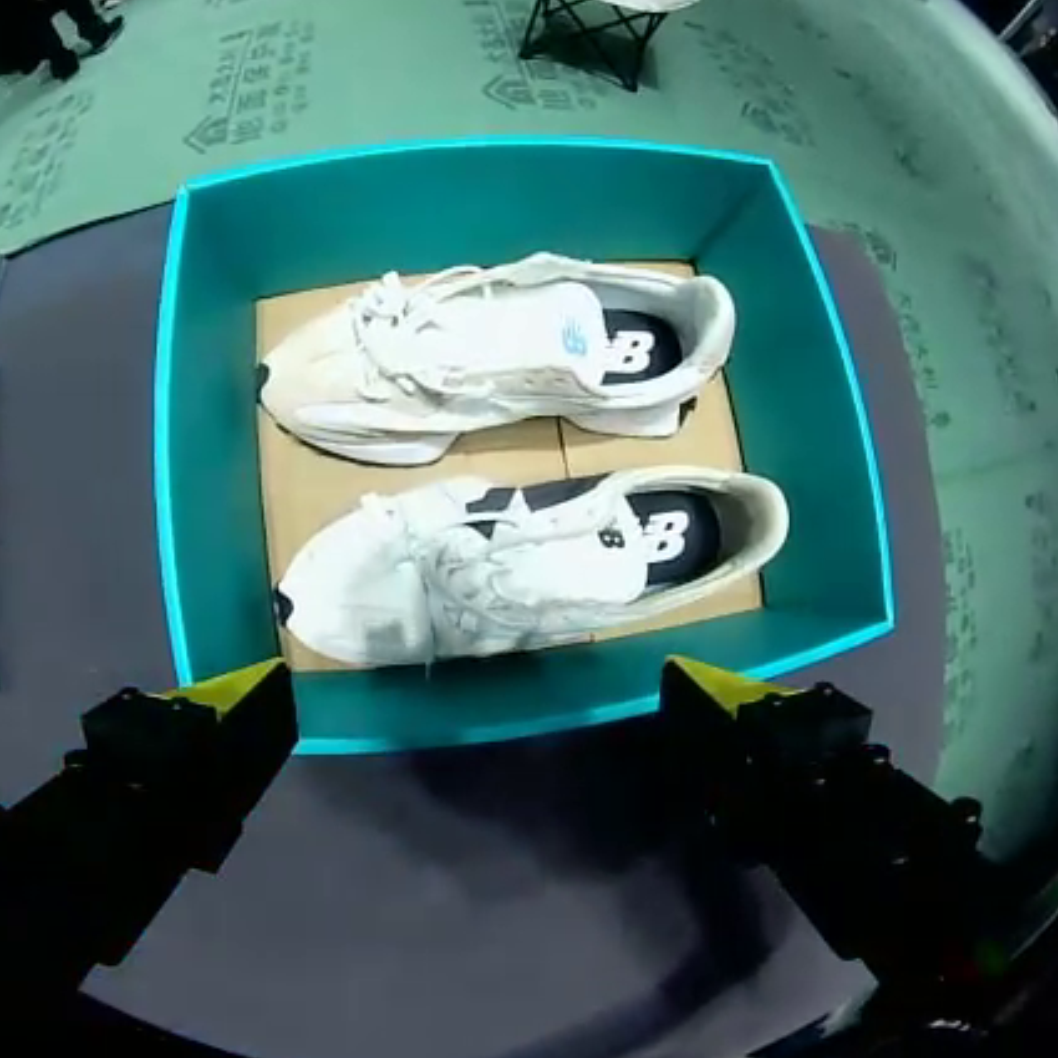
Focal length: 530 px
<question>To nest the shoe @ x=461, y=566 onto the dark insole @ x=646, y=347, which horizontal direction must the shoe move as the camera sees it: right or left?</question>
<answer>right</answer>
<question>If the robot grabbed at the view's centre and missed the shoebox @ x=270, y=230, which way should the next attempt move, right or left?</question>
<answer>left</answer>
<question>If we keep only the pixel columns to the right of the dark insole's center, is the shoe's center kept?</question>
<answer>no</answer>
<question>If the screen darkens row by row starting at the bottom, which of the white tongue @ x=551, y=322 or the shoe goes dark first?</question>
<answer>the shoe</answer>
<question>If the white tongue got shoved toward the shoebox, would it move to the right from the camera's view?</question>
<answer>no</answer>
